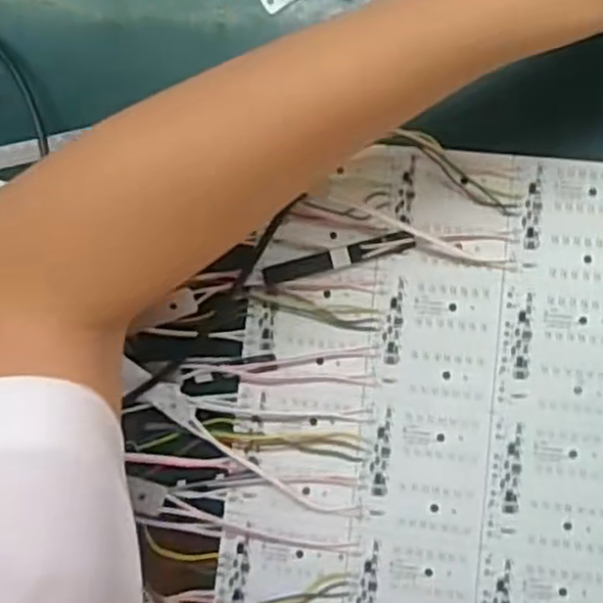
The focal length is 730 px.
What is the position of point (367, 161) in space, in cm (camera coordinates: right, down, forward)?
(3.1, -6.6, 33.2)

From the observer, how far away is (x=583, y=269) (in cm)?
31.3

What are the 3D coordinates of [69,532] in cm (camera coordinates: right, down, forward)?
(-6.3, 6.2, 22.0)

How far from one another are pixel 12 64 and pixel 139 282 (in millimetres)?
179

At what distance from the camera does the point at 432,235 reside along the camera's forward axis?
0.33m

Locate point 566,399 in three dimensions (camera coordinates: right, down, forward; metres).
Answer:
(0.116, 0.042, 0.316)

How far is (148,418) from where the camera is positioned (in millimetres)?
350

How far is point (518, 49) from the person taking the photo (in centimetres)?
23.5

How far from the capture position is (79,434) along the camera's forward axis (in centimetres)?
23.4

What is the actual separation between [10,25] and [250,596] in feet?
0.96

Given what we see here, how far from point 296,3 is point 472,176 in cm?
11.8

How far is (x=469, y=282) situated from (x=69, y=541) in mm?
189

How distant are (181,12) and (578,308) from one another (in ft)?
0.76

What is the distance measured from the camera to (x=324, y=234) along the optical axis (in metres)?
0.34

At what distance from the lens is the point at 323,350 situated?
1.110 feet

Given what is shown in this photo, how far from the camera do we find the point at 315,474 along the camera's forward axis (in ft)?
1.12

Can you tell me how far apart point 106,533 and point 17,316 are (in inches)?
2.84

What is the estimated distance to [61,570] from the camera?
0.702 feet
